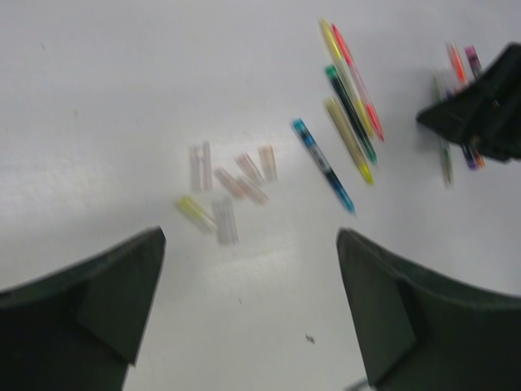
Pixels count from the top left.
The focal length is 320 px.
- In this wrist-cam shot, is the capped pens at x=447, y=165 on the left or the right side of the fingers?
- Right
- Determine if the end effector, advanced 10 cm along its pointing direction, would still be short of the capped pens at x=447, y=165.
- Yes
